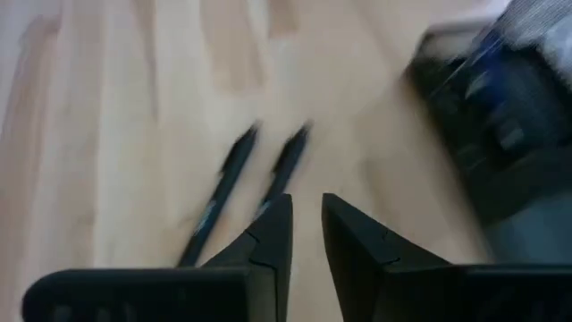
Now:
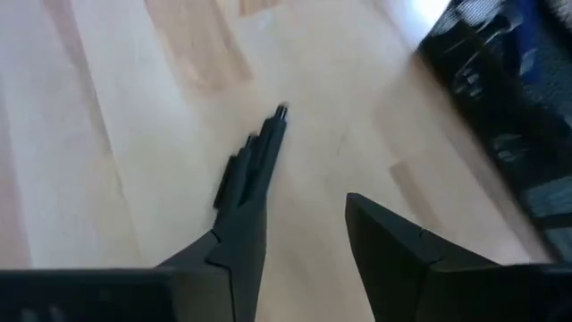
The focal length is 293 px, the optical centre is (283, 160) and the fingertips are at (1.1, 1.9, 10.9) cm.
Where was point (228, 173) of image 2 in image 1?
[232, 153]
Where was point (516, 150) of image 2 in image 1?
[471, 161]
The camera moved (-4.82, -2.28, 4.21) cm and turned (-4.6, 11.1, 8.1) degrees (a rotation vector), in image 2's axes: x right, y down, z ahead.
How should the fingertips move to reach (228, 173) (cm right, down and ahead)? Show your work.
Same point in image 1: (232, 153)
Lens distortion: small
With the camera's turn undone = (232, 153) rotated by (4.6, -11.1, -8.1) degrees = (168, 140)
Shift in x = 168 - 228 = -60 px
Pixels from centre = 168 - 283 = -115 px
Depth = (focal length × move right - pixels from centre × move ahead) / shift = (293 × (-4.82) - (-115) × 4.21) / (-60) = (-1412.26 - (-484.15)) / (-60) = -928.11 / (-60) = 15.5 cm
Right of the camera = (x - centre x) × depth / focal length = (228 - 283) × 15.5 / 293 = -2.9 cm
Down from the camera = (y - centre y) × depth / focal length = (173 - 160) × 15.5 / 293 = 0.7 cm
From the fingertips = (right, down, depth) - fingertips = (-2.9, 0.7, 15.5) - (1.1, 1.9, 10.9) = (-4.0, -1.2, 4.6) cm
Between the fingers? no
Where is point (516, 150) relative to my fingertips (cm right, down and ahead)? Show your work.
Same point in image 1: (471, 161)
Lens distortion: small
With the camera's turn undone = (471, 161) rotated by (4.6, -11.1, -8.1) degrees = (397, 118)
Shift in x = 397 - 516 = -119 px
Pixels from centre = 397 - 283 = 114 px
Depth = (focal length × move right - pixels from centre × move ahead) / shift = (293 × (-4.82) - 114 × 4.21) / (-119) = (-1412.26 - 479.94) / (-119) = -1892.2 / (-119) = 15.9 cm
Right of the camera ≈ 12.8 cm
Down from the camera ≈ -0.5 cm
From the fingertips = (right, down, depth) - fingertips = (12.8, -0.5, 15.9) - (1.1, 1.9, 10.9) = (11.7, -2.4, 5.0) cm
Between the fingers? no
